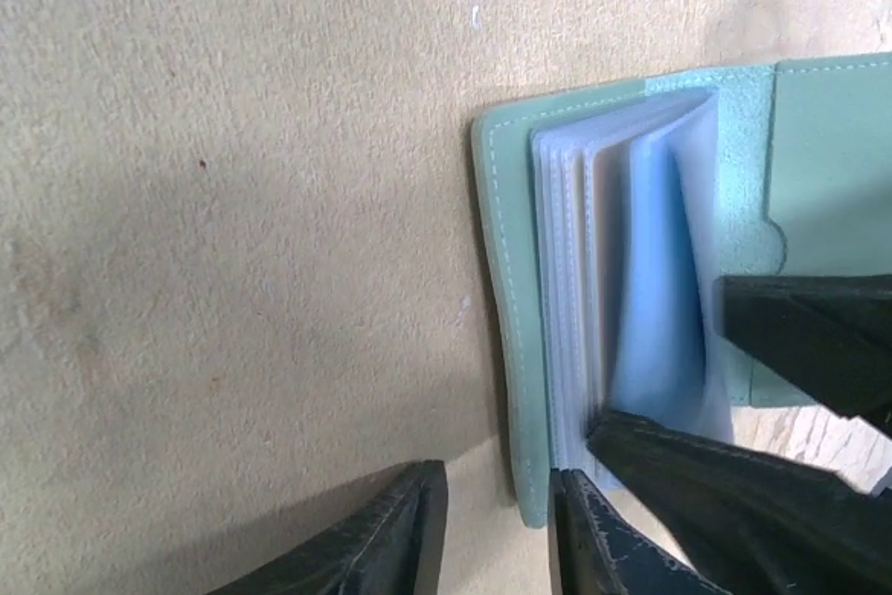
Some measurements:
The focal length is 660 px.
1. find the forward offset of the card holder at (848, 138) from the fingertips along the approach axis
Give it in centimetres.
Approximately 8 centimetres.
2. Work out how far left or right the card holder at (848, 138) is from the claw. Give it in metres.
Best guess: 0.09 metres to the right.
